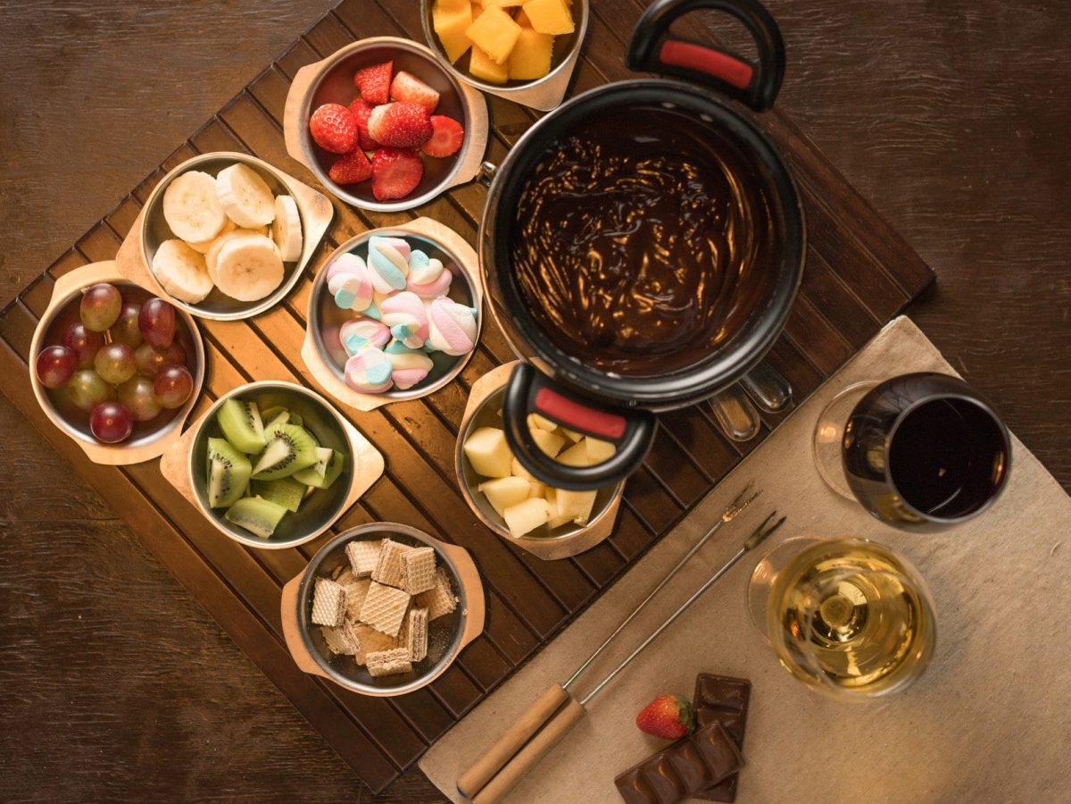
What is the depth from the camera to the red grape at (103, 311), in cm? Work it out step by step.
Edges: (101, 283), (101, 332)
True size across the line of sight ≈ 2.9 cm
Size in pixels = 332 - 283 = 49 px
Focal length ≈ 1030 px
Depth = focal length · true size / size in pixels = 1030 · 2.9 / 49 = 61.0 cm
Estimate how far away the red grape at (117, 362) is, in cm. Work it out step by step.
Edges: (115, 343), (115, 386)
True size across the line of sight ≈ 2.5 cm
Size in pixels = 386 - 343 = 43 px
Depth = focal length · true size / size in pixels = 1030 · 2.5 / 43 = 59.9 cm
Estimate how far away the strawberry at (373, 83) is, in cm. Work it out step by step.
Edges: (373, 65), (373, 106)
True size across the line of sight ≈ 2.4 cm
Size in pixels = 106 - 65 = 41 px
Depth = focal length · true size / size in pixels = 1030 · 2.4 / 41 = 60.3 cm
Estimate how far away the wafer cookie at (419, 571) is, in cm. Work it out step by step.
Edges: (418, 547), (418, 594)
True size across the line of sight ≈ 2.8 cm
Size in pixels = 594 - 547 = 47 px
Depth = focal length · true size / size in pixels = 1030 · 2.8 / 47 = 61.4 cm
